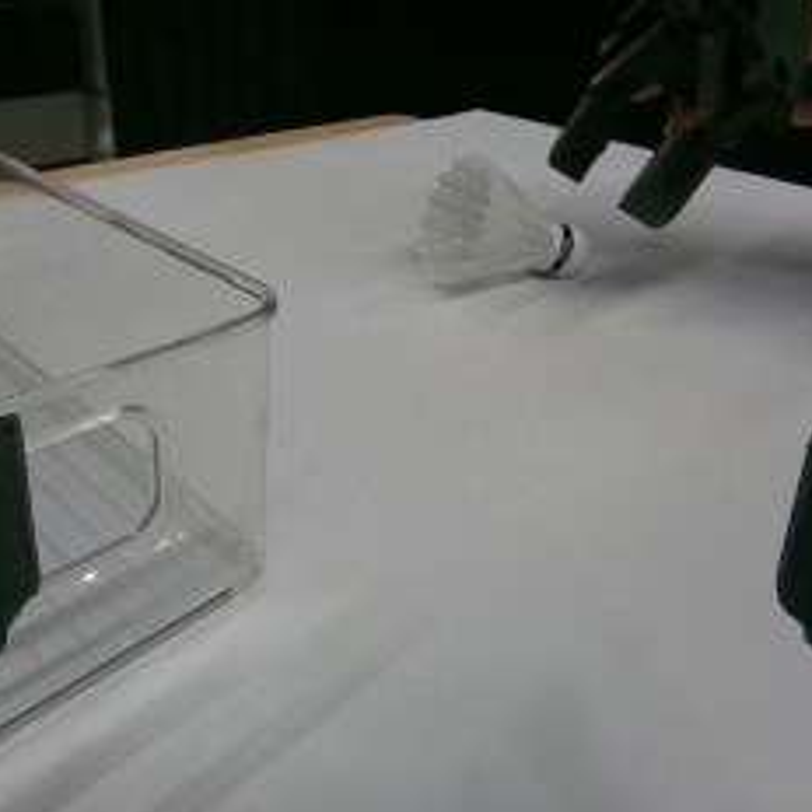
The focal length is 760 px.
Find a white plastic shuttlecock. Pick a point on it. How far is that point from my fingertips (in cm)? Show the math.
Where the fingertips would meet: pixel (400, 470), depth ≈ 11.4 cm
White plastic shuttlecock: pixel (491, 239), depth ≈ 35.4 cm
Ahead = object depth − fingertip depth = 35.4 − 11.4 = 24.0 cm
Right of the fingertips ≈ 6.3 cm
Down from the fingertips ≈ -9.2 cm
Total distance = √(ahead² + right² + down²) = √(24.0² + 6.3² + (-9.2)²) = 26.5 cm
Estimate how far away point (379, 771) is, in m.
0.16
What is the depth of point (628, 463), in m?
0.26
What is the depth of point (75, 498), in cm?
22.1
